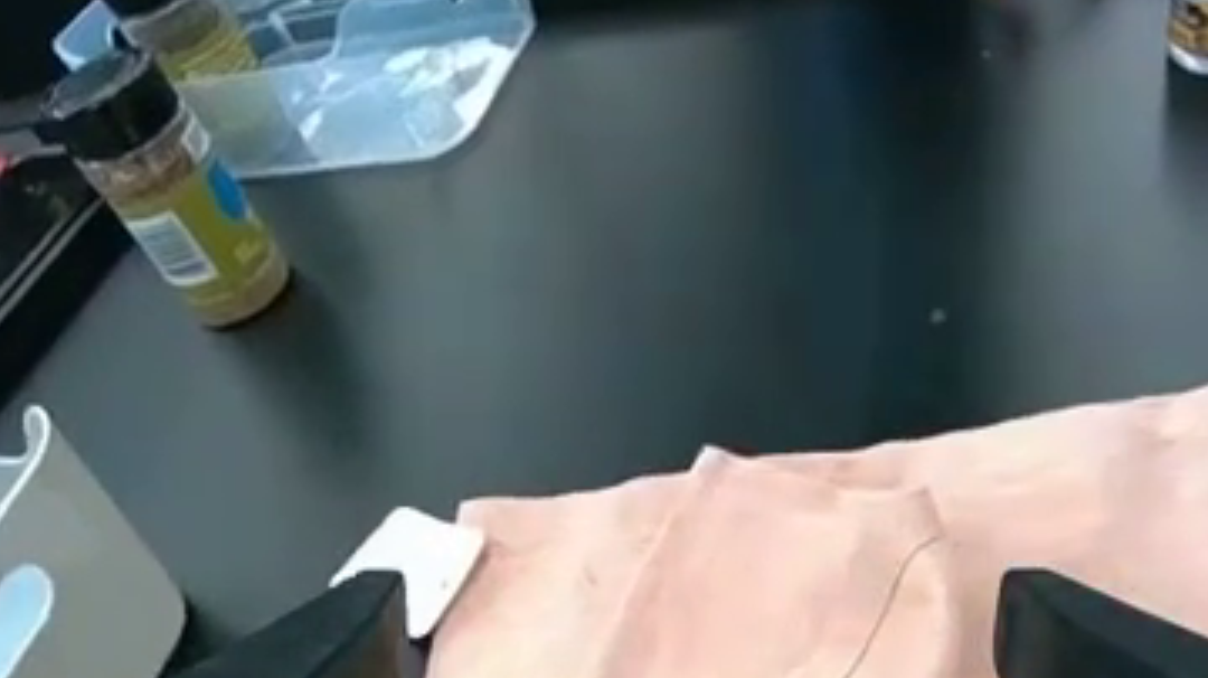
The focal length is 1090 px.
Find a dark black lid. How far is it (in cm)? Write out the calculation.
Position in the image: (109, 109)
Edges: (49, 141), (163, 76)
Apparent size = sqrt((163 - 49)^2 + (141 - 76)^2) = 131 px
True size: about 4.6 cm
Depth = focal length * true size / apparent size = 1090 * 4.6 / 131 = 38.3 cm
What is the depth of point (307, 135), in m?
0.498
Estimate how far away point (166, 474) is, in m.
0.396
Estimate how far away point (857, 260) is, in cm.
35.8
